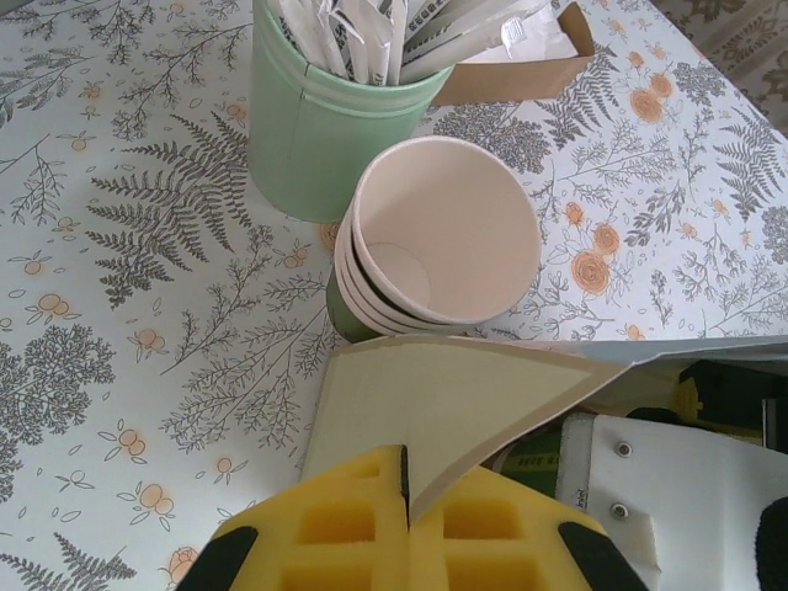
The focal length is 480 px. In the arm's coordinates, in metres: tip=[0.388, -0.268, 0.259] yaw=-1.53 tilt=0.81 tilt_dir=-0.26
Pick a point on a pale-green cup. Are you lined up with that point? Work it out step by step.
Pale-green cup: pixel (321, 126)
Spot straight below the gripper: (296, 458)
Gap right in the image ~ -0.007 m (measured in the arm's xy plane; from this camera angle, the point appears right of the landing spot)
Gap up in the image ~ 0.161 m
Image right, in the arm's axes = (cos(yaw), sin(yaw)) = (cos(-1.53), sin(-1.53)) = (0.041, -0.999)
Image up, in the arm's axes = (-sin(yaw), cos(yaw)) = (0.999, 0.041)
Move = gap right * image right + gap up * image up = -0.007 * (0.041, -0.999) + 0.161 * (0.999, 0.041) = (0.161, 0.014) m
New position = tip + move = (0.388, -0.268) + (0.161, 0.014) = (0.549, -0.254) m
Distance to move = sqrt(0.161**2 + 0.014**2) = 0.162 m
Lined up (within 0.02 m)? 0.162 >= 0.02, so no
